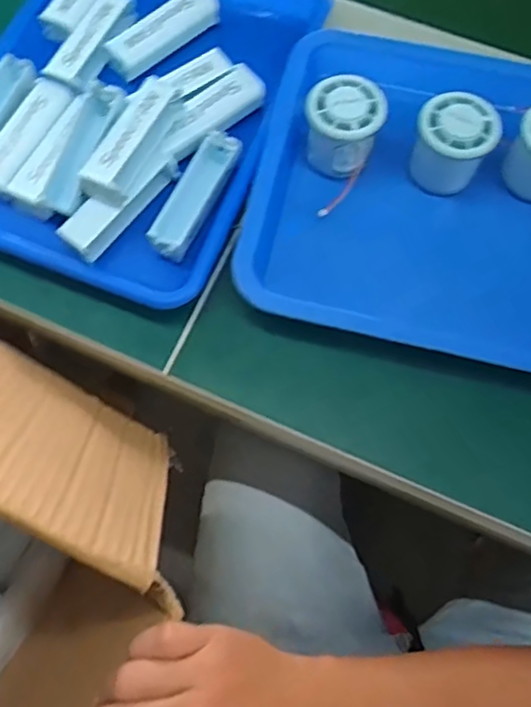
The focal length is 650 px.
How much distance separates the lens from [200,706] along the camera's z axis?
33.3cm

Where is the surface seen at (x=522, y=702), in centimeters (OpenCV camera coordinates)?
(15.1, 20.5, 39.9)

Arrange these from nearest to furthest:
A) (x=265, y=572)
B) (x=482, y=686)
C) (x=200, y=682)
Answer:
1. (x=200, y=682)
2. (x=482, y=686)
3. (x=265, y=572)

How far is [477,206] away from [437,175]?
0.04 metres

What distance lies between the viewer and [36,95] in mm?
505

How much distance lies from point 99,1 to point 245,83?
15.2 centimetres

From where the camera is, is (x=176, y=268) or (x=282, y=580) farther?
(x=282, y=580)

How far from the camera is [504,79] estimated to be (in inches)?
20.68

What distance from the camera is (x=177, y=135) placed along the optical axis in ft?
1.64

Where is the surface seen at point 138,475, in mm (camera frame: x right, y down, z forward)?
(-84, 79, 427)

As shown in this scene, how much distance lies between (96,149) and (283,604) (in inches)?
15.72

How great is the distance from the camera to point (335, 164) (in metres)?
0.50

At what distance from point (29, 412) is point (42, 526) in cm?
9.6

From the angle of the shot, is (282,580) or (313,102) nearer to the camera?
(313,102)

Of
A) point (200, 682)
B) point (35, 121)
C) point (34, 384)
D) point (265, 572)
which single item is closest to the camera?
point (200, 682)

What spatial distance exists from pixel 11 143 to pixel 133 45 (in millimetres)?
133

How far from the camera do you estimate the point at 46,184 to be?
0.48 metres

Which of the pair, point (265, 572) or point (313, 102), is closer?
point (313, 102)

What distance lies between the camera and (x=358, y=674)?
39.8cm

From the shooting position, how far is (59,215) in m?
0.48

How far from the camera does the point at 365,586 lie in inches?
24.24

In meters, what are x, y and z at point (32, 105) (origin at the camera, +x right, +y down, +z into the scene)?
(-0.187, -0.199, 0.500)

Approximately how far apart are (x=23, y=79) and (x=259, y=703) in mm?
478
